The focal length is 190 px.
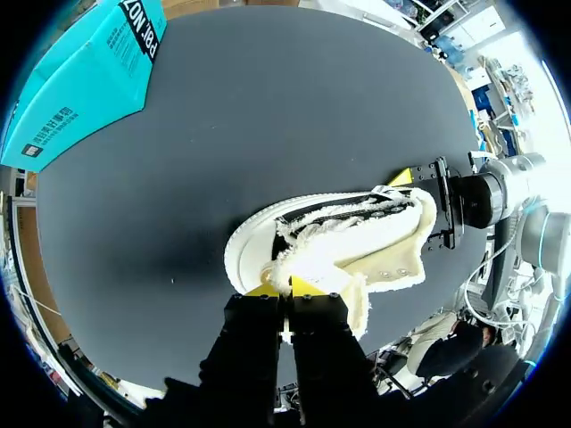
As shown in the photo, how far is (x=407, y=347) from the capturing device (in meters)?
1.21

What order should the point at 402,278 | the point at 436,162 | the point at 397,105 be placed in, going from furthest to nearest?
1. the point at 397,105
2. the point at 436,162
3. the point at 402,278

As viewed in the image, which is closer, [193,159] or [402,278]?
[402,278]

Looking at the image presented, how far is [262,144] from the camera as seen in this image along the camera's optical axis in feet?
0.67

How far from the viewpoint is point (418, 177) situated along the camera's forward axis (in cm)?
21.4

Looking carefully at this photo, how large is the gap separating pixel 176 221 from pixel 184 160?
2.73 inches

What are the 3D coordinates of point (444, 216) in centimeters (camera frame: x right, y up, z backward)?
(30.1, -1.2, -26.8)

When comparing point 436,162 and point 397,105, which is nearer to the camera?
point 436,162

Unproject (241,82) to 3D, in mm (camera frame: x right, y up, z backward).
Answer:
(-59, 164, -197)

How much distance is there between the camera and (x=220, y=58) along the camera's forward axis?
0.623ft

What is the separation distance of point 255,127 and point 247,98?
44 millimetres

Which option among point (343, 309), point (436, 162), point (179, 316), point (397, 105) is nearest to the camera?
point (343, 309)

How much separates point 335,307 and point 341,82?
0.28 m

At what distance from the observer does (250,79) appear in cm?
19.9

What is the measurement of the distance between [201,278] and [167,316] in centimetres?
8.2

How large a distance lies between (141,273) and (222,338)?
0.19 m

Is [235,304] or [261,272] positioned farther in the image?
[261,272]

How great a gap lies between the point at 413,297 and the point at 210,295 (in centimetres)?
32.6

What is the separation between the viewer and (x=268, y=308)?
7.9 cm

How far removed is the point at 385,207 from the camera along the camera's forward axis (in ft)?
0.69

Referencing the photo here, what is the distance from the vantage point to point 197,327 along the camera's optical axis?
184 millimetres

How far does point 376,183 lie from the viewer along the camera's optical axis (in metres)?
0.23

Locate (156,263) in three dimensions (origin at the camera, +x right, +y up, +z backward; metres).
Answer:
(-0.153, -0.063, -0.176)
